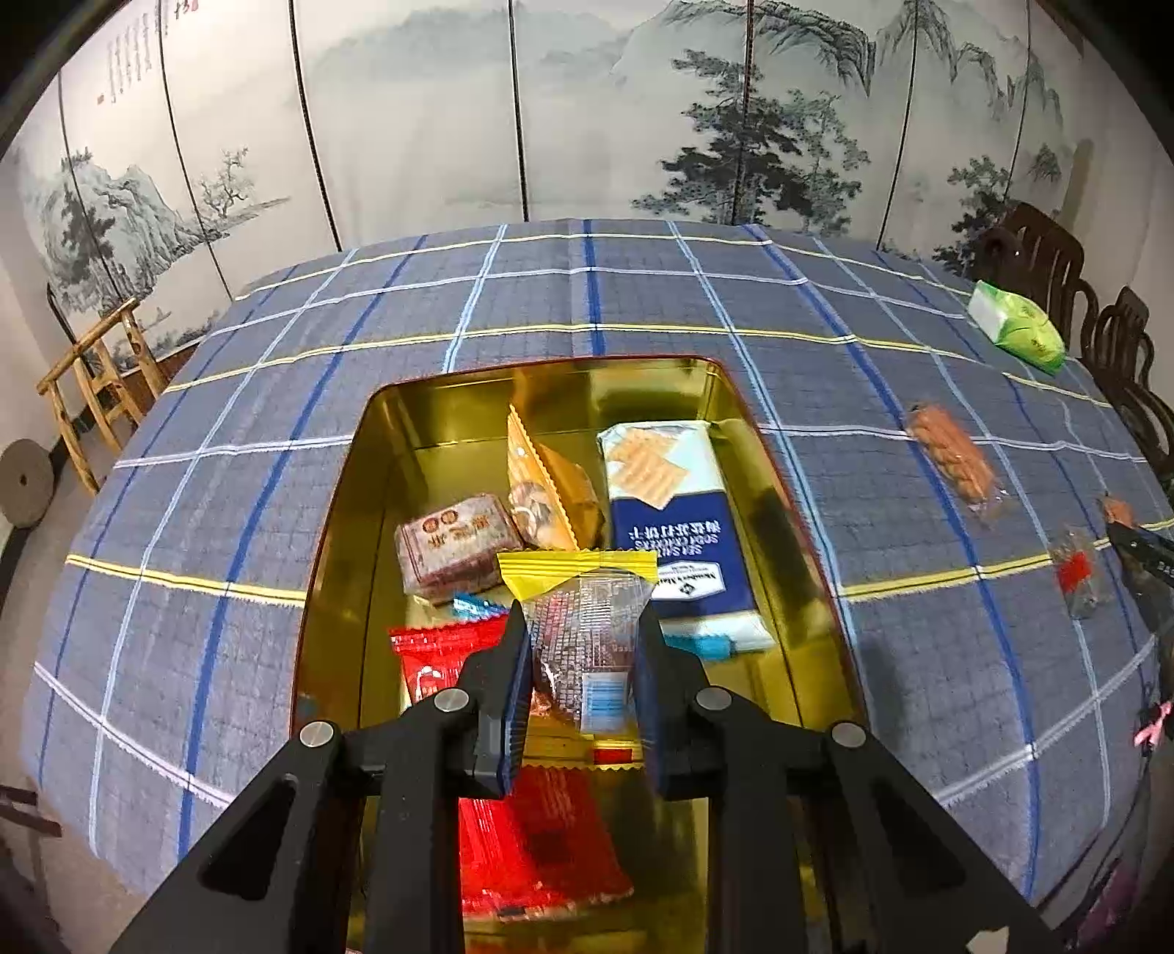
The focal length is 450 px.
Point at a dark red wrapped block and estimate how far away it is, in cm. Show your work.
Pixel: (451, 553)
Endpoints: (401, 574), (516, 528)
Size in the image = √((516 − 401)² + (574 − 528)²) = 124 px
Real size ≈ 5.1 cm
Depth = focal length × real size ÷ size in the image = 450 × 5.1 ÷ 124 = 18.5 cm
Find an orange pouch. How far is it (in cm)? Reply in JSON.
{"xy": [547, 487], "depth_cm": 16.7}
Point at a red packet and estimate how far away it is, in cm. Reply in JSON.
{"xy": [529, 807], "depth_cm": 12.0}
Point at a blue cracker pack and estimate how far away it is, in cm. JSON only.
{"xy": [678, 543], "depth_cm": 18.2}
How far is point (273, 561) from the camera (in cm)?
19.9
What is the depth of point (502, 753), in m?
0.06
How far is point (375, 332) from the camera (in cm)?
33.2
